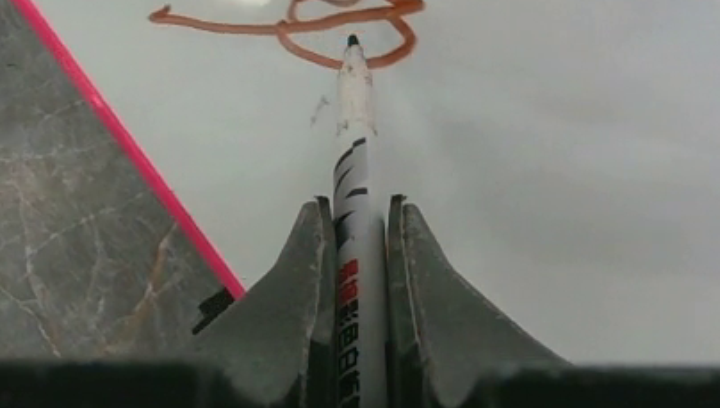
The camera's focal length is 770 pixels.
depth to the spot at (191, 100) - 23 centimeters
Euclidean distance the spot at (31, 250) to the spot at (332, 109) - 13 centimeters
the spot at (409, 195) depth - 22 centimeters
